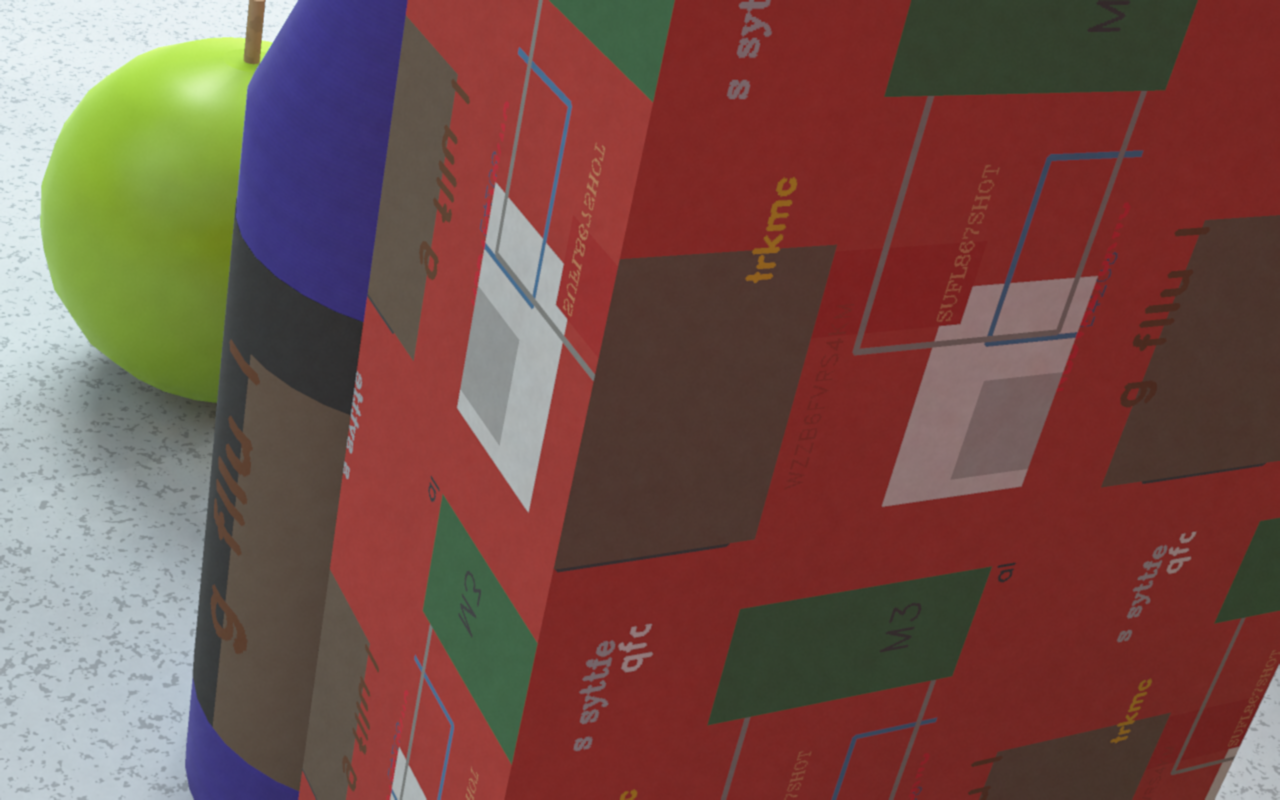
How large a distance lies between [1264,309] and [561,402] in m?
0.067

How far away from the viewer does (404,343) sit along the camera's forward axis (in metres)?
0.171

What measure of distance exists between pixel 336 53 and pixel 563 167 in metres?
0.053

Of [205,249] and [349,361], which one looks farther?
[205,249]

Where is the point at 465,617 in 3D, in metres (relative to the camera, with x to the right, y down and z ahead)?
(-0.015, 0.019, 0.164)

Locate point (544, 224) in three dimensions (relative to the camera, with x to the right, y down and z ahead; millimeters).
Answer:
(-7, -13, 144)

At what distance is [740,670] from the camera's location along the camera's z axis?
165 mm

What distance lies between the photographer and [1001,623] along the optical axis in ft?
0.586

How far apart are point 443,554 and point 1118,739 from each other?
0.077m

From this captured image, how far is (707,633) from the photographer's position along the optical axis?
16.0 cm

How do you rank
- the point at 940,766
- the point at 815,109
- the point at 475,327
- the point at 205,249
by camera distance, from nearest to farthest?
the point at 815,109 → the point at 475,327 → the point at 940,766 → the point at 205,249

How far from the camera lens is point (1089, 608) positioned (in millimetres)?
184

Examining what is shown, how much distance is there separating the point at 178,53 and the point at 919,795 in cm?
16.9

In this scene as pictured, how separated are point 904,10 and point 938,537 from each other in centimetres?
5.2

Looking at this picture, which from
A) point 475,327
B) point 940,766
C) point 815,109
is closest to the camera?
point 815,109

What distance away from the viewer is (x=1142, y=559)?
18.3 centimetres

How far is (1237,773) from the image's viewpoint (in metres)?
0.282

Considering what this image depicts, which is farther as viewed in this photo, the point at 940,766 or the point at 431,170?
the point at 940,766

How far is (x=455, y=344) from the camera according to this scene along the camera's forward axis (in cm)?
16.1

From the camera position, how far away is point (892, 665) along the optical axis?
17.5cm

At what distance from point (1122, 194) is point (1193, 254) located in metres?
0.012

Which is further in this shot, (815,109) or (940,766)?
(940,766)

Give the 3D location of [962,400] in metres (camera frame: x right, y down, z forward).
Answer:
(0.026, 0.000, 0.158)
